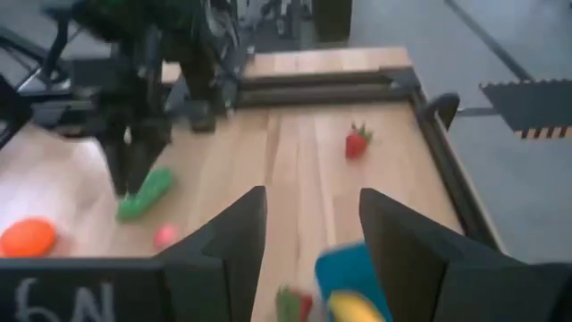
- Should the photographer's focus distance for the strawberry near (358, 139) be set nearer or farther compared with that for the banana?
Options: nearer | farther
- farther
- Suppose a leash fixed at the camera lets a toy go as far as the banana at most. Could the toy get to the strawberry near (358, 139)?
Options: yes | no
- no
- If you crop this photo a little at a time from the bottom edge, which of the pink ball or the banana gets cut off first?
Options: the banana | the pink ball
- the banana
- If only the right half of the picture were kept, would the pink ball be cropped out?
Options: yes | no
- yes
- Suppose someone nudged the banana closer to the gripper. In the camera's view, would it shift right or left?
Options: left | right
- left
- Should a rope on the pink ball be pulled rightwards to centre it in the frame?
Options: no | yes
- yes
